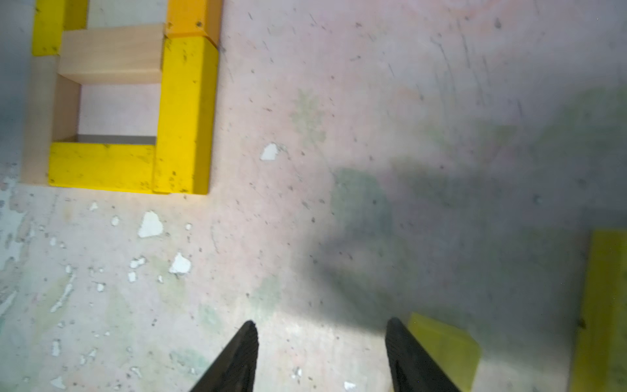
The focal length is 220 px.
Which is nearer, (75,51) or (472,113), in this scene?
(472,113)

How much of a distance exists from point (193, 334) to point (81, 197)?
0.136 metres

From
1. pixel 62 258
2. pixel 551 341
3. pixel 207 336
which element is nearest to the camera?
pixel 551 341

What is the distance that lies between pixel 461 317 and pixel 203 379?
122mm

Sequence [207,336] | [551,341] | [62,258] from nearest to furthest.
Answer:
[551,341] → [207,336] → [62,258]

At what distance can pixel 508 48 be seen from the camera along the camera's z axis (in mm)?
116

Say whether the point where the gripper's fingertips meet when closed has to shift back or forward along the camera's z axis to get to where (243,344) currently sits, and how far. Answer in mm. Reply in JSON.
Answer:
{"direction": "back", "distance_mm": 17}

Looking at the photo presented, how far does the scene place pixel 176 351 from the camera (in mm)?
151

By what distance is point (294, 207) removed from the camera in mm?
137

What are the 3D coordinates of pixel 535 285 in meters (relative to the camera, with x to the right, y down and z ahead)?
(0.110, 0.038, 0.110)

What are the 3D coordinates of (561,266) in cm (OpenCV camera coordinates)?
(12.1, 2.9, 10.8)

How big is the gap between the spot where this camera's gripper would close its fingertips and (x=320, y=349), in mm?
47

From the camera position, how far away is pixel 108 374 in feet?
0.533

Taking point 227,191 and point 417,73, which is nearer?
point 417,73

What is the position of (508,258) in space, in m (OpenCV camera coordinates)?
(0.099, 0.026, 0.113)

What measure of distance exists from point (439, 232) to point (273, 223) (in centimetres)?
9.6

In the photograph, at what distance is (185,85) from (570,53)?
21.0 cm

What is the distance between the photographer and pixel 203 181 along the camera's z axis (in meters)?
0.144

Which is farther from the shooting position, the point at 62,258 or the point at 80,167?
the point at 62,258

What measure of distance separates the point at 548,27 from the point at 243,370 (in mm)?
203

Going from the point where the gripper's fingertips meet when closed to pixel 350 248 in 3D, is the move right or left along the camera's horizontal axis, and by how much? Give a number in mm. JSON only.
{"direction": "right", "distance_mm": 19}

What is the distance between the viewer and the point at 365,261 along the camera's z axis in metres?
0.127

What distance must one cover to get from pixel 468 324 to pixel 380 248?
2.24 inches

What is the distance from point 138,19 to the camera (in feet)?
0.540

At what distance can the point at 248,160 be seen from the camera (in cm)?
14.4

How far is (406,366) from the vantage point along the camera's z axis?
0.073m

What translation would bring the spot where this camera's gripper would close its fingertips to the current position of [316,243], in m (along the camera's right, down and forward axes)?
(0.000, -0.028, 0.038)
